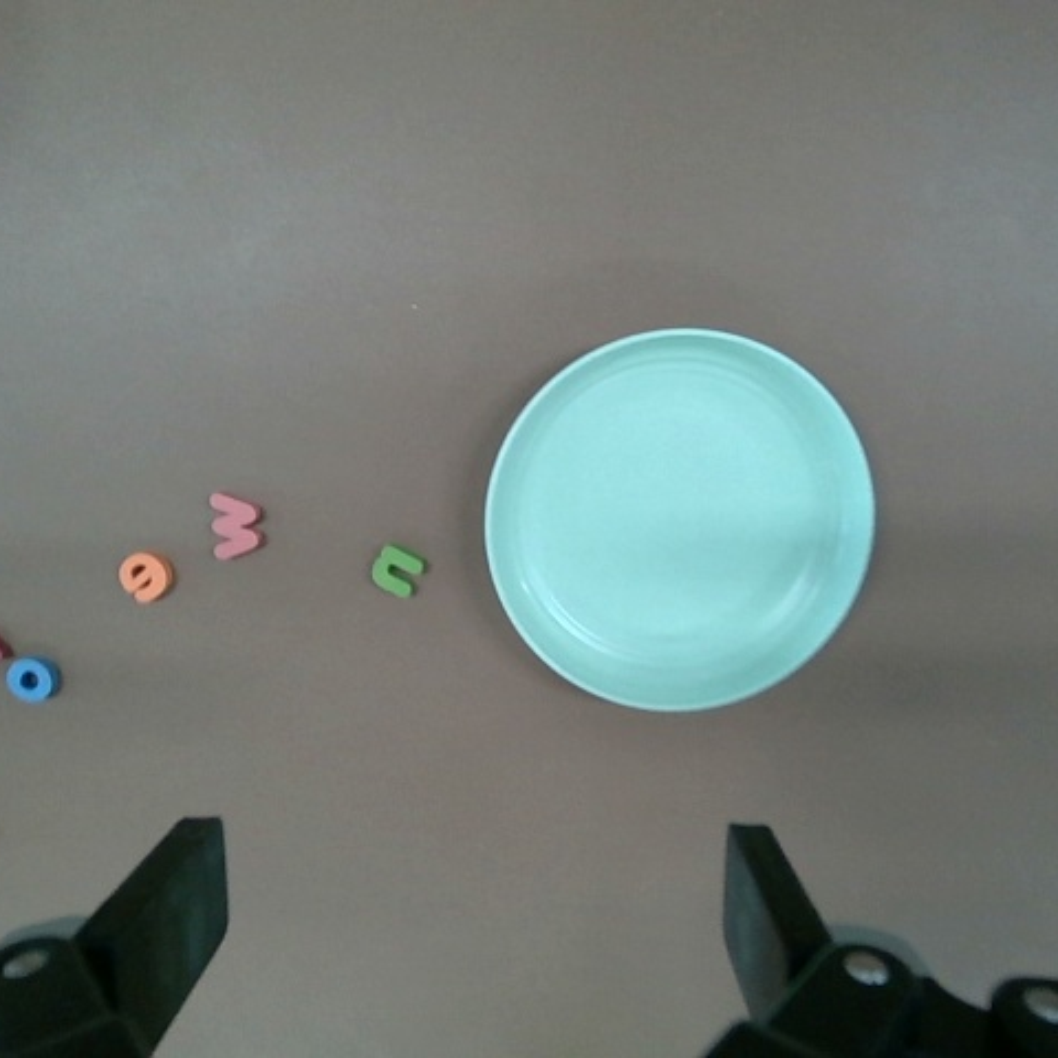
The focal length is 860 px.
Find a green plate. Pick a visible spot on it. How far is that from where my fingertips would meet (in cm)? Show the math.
Where the fingertips would meet: at (482, 843), depth ≈ 16.4 cm
Green plate: at (679, 519), depth ≈ 45.5 cm
Forward = object depth - fingertip depth = 45.5 - 16.4 = 29.1 cm
Right of the fingertips ≈ 8.6 cm
Down from the fingertips ≈ -6.7 cm
Total distance = √(forward² + right² + down²) = √(29.1² + 8.6² + (-6.7)²) = 31.1 cm
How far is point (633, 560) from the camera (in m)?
0.460
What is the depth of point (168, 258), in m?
0.436
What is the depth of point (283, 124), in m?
0.423
